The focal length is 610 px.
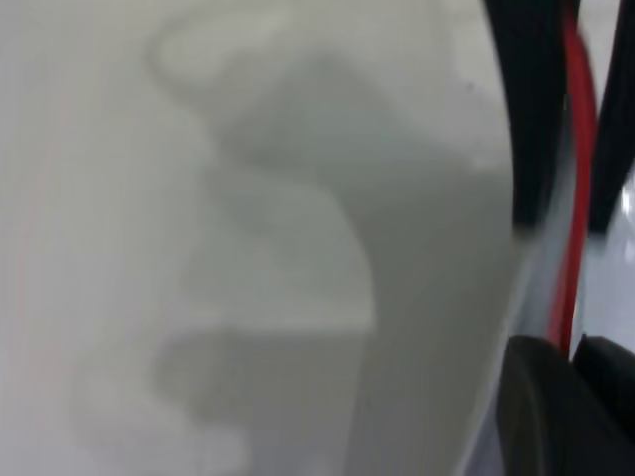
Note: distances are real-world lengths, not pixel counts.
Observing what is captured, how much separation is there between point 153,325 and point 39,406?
47 mm

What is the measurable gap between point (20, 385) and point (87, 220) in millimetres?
63

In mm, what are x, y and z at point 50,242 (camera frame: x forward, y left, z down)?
(229, 98, 2)

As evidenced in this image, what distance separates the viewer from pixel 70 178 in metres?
0.23

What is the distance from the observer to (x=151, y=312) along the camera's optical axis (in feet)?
0.73

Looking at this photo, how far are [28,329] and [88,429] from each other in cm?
4.2

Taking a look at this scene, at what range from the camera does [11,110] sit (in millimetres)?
233

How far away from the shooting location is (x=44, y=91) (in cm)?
23.4

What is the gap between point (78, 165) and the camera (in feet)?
0.77

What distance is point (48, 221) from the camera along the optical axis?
9.07 inches

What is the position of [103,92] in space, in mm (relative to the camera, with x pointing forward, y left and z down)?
(235, 81, -55)

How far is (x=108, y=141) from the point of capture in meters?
0.23

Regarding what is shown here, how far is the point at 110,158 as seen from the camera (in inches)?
9.21

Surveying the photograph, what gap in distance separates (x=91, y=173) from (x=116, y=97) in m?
0.03

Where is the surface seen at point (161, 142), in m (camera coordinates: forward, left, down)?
(0.231, 0.058, -0.036)

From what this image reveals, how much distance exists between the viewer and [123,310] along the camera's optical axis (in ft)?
0.74
